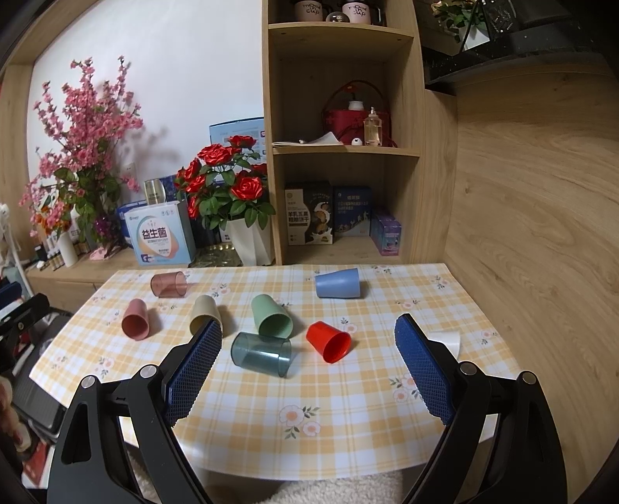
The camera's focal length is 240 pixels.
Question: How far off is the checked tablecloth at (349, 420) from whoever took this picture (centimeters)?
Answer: Around 29.9cm.

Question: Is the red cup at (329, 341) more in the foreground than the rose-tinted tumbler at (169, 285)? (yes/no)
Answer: Yes.

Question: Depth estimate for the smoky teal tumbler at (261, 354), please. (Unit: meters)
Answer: Around 0.367m.

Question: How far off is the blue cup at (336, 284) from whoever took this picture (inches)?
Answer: Around 22.3in.

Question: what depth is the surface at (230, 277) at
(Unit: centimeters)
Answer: Around 69.4cm.

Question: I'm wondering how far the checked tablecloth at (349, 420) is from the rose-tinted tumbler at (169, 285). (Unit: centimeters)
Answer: Around 54.8cm.

